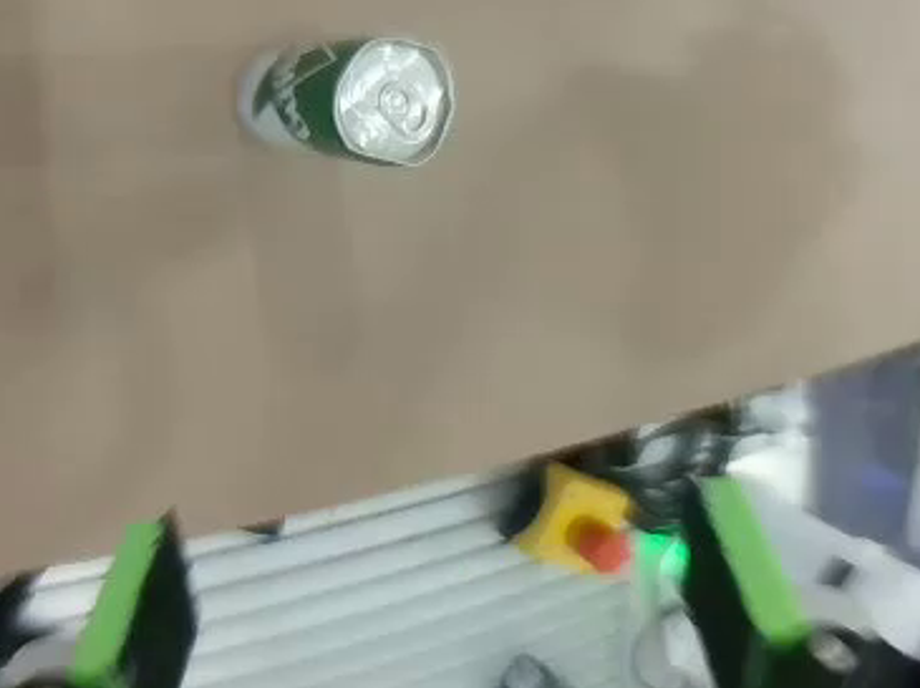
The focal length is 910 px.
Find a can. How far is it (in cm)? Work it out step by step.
Pixel: (369, 99)
Opposite edges: (346, 41), (346, 157)
Size in pixels = 157 - 41 = 116 px
Physical size ≈ 4.5 cm
Distance from the camera = focal length × physical size / size in pixels = 910 × 4.5 / 116 = 35.3 cm
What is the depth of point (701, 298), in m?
0.61
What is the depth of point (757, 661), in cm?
9.7
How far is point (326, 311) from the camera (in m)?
0.49
